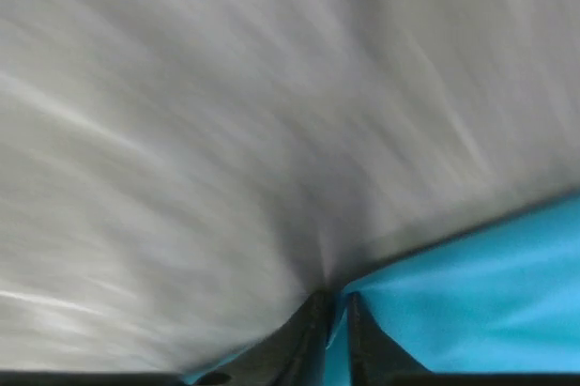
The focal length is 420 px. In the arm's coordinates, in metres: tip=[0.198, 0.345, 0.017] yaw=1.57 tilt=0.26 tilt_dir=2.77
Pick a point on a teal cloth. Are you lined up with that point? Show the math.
Teal cloth: pixel (571, 286)
Going straight down, the gripper lands at: (335, 298)
Gap right in the image ≈ 0.086 m
Gap up in the image ≈ 0.000 m
Image right, in the arm's axes = (cos(yaw), sin(yaw)) = (cos(1.57), sin(1.57)) = (0.001, 1.000)
Image up, in the arm's axes = (-sin(yaw), cos(yaw)) = (-1.000, 0.001)
Move = gap right × image right + gap up × image up = 0.086 × (0.001, 1.000) + 0.000 × (-1.000, 0.001) = (0.000, 0.086) m
Goal = tip + move = (0.198, 0.345) + (0.000, 0.086) = (0.198, 0.431) m
Length of the move = √(0.000² + 0.086²) = 0.086 m
Lined up (within 0.02 m)? 0.086 ≥ 0.02, so no
